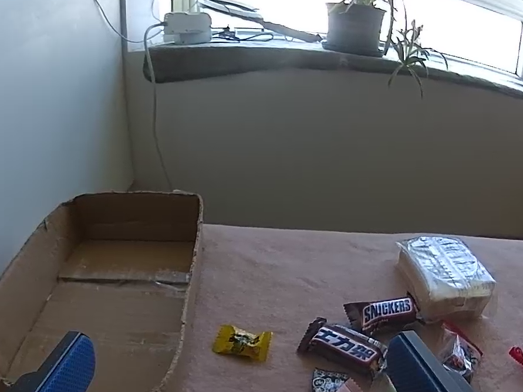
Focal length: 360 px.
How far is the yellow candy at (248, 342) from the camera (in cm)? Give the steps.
True span ≈ 4.6 cm
Edges: (216, 336), (268, 347)
Span in the image = √((268 - 216)² + (347 - 336)²) = 53 px
Distance = focal length × true span / span in the image = 360 × 4.6 / 53 = 31.2 cm
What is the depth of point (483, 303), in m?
0.301
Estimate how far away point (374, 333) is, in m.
0.304
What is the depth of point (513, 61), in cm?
127.0
